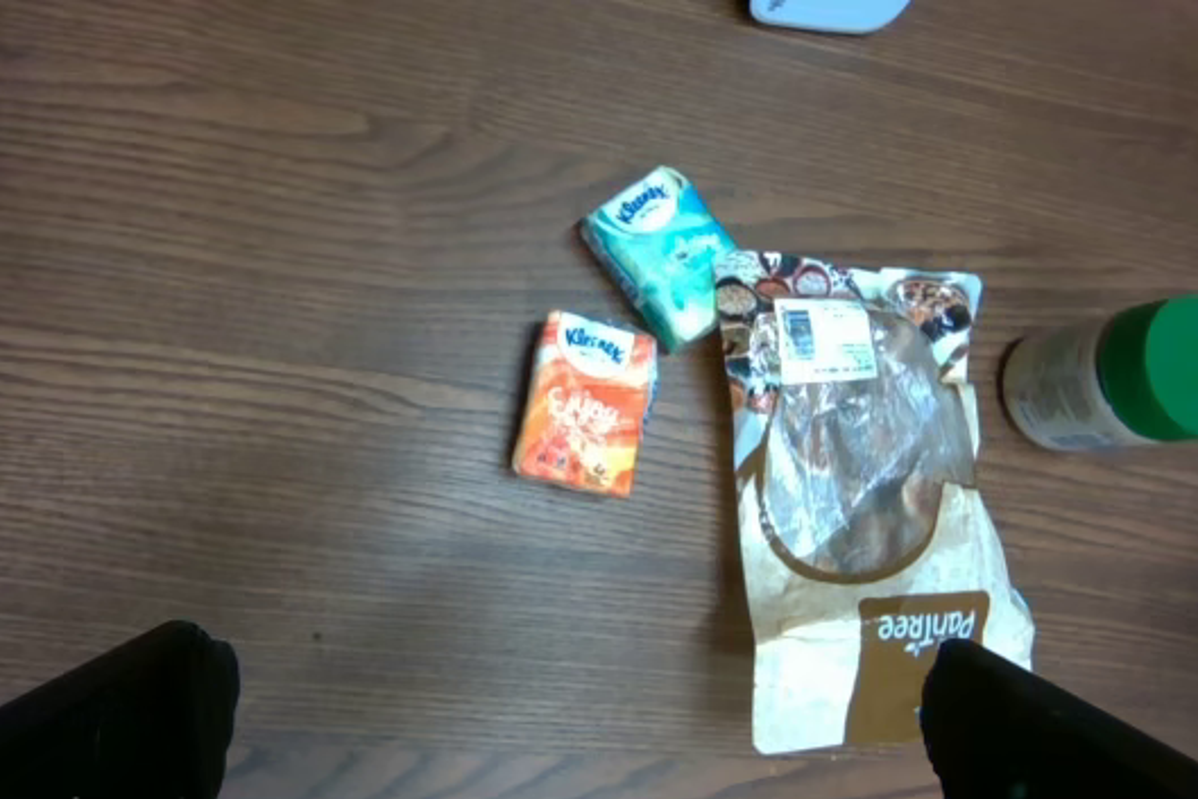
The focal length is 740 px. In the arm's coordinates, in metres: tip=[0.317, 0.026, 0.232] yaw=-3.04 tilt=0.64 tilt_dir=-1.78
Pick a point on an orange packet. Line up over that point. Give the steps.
Orange packet: pixel (594, 376)
Going straight down, the gripper lands at: (451, 565)
Error right in the image ~ 0.057 m
Error up in the image ~ 0.082 m
Image right, in the arm's axes = (cos(yaw), sin(yaw)) = (cos(-3.04), sin(-3.04)) = (-0.995, -0.101)
Image up, in the arm's axes = (-sin(yaw), cos(yaw)) = (0.101, -0.995)
Move = error right * image right + error up * image up = 0.057 * (-0.995, -0.101) + 0.082 * (0.101, -0.995) = (-0.048, -0.087) m
Target = tip + move = (0.317, 0.026) + (-0.048, -0.087) = (0.269, -0.061) m
Length of the move = sqrt((-0.048)**2 + (-0.087)**2) = 0.099 m
Lined up to begin with (within 0.02 m)? 0.099 >= 0.02, so no
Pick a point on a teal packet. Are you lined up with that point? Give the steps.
Teal packet: pixel (657, 241)
Going straight down, the gripper lands at: (451, 565)
Error right in the image ~ 0.086 m
Error up in the image ~ 0.147 m
Image right, in the arm's axes = (cos(yaw), sin(yaw)) = (cos(-3.04), sin(-3.04)) = (-0.995, -0.101)
Image up, in the arm's axes = (-sin(yaw), cos(yaw)) = (0.101, -0.995)
Move = error right * image right + error up * image up = 0.086 * (-0.995, -0.101) + 0.147 * (0.101, -0.995) = (-0.071, -0.155) m
Target = tip + move = (0.317, 0.026) + (-0.071, -0.155) = (0.246, -0.129) m
Length of the move = sqrt((-0.071)**2 + (-0.155)**2) = 0.170 m
Lined up (within 0.02 m)? 0.170 >= 0.02, so no
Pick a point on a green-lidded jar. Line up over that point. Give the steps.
Green-lidded jar: pixel (1142, 376)
Going straight down, the gripper lands at: (451, 565)
Error right in the image ~ 0.296 m
Error up in the image ~ 0.085 m
Image right, in the arm's axes = (cos(yaw), sin(yaw)) = (cos(-3.04), sin(-3.04)) = (-0.995, -0.101)
Image up, in the arm's axes = (-sin(yaw), cos(yaw)) = (0.101, -0.995)
Move = error right * image right + error up * image up = 0.296 * (-0.995, -0.101) + 0.085 * (0.101, -0.995) = (-0.286, -0.114) m
Target = tip + move = (0.317, 0.026) + (-0.286, -0.114) = (0.031, -0.088) m
Length of the move = sqrt((-0.286)**2 + (-0.114)**2) = 0.308 m
Lined up to begin with (within 0.02 m)? 0.308 >= 0.02, so no
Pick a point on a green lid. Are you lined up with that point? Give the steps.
Green lid: pixel (1176, 349)
Going straight down, the gripper lands at: (451, 565)
Error right in the image ~ 0.314 m
Error up in the image ~ 0.098 m
Image right, in the arm's axes = (cos(yaw), sin(yaw)) = (cos(-3.04), sin(-3.04)) = (-0.995, -0.101)
Image up, in the arm's axes = (-sin(yaw), cos(yaw)) = (0.101, -0.995)
Move = error right * image right + error up * image up = 0.314 * (-0.995, -0.101) + 0.098 * (0.101, -0.995) = (-0.303, -0.129) m
Target = tip + move = (0.317, 0.026) + (-0.303, -0.129) = (0.014, -0.103) m
Length of the move = sqrt((-0.303)**2 + (-0.129)**2) = 0.329 m
Lined up (within 0.02 m)? 0.329 >= 0.02, so no
